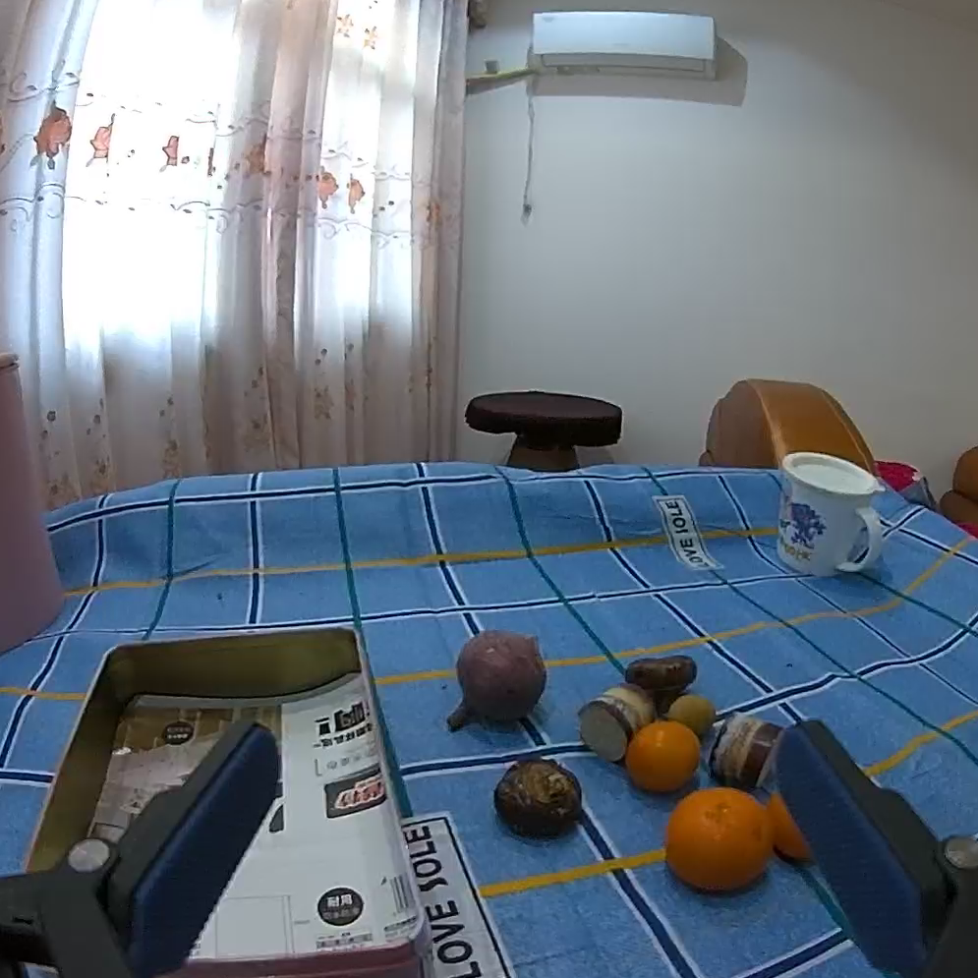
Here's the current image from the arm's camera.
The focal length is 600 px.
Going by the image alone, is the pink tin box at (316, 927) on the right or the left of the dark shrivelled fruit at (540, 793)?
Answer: left
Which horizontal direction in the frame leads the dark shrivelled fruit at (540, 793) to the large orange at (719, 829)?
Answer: right
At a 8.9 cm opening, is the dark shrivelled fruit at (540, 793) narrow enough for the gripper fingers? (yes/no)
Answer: Yes.
